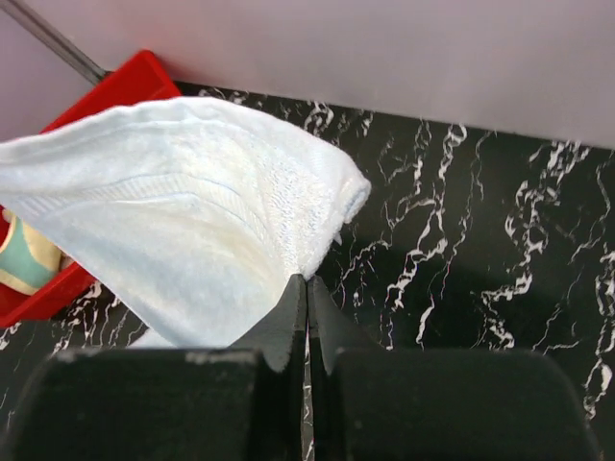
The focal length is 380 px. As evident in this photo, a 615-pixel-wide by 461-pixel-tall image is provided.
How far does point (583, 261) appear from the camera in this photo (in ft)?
1.471

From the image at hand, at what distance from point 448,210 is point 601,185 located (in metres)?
0.186

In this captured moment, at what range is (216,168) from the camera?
0.691 feet

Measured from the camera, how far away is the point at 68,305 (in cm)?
63.2

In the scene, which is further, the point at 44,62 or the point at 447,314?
the point at 44,62

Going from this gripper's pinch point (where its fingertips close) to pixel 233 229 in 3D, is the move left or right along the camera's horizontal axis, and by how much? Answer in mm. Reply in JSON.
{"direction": "left", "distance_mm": 43}

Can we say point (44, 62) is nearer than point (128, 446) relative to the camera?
No

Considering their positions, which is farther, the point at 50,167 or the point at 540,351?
the point at 540,351

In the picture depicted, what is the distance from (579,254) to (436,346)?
20.5 centimetres

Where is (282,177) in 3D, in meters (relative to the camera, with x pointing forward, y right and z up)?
(0.189, -0.015, 0.029)

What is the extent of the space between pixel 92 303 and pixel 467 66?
65.5cm

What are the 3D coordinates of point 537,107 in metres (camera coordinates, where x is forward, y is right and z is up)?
(0.459, 0.279, 0.157)

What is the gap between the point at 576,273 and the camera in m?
0.447

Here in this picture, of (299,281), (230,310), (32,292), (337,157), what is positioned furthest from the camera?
(32,292)

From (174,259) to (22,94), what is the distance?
721mm

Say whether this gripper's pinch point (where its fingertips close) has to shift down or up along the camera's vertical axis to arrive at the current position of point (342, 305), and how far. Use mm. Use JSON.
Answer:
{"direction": "down", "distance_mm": 77}

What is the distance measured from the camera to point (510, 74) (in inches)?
16.70

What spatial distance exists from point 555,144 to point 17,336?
2.942ft

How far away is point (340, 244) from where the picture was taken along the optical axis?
1.763 feet

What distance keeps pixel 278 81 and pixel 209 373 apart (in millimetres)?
631

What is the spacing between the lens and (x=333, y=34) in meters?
0.463

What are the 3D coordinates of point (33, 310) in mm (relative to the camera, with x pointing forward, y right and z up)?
(577, -431, -118)

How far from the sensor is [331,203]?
0.169 meters

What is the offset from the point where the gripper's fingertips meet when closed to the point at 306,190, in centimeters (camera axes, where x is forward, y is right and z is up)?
(3.1, -0.1, 4.0)

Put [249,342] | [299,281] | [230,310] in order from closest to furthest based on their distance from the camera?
1. [249,342]
2. [299,281]
3. [230,310]

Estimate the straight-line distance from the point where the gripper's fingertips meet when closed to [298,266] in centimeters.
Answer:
1.9

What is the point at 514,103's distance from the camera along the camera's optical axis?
1.526ft
